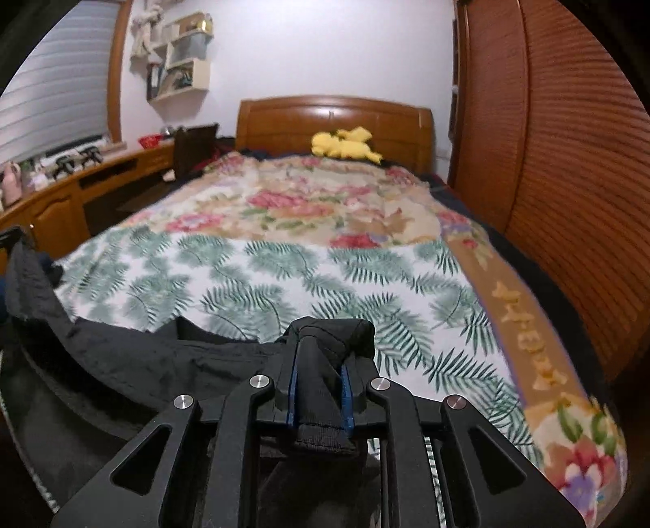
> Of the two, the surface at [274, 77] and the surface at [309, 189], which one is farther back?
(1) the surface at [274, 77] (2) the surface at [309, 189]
1
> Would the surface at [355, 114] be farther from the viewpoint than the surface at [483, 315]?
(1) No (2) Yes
2
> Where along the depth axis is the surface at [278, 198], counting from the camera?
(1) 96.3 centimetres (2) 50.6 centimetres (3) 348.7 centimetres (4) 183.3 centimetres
1
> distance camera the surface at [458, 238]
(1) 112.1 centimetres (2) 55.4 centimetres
2
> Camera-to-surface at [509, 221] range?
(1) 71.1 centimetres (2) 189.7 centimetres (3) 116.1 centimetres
1
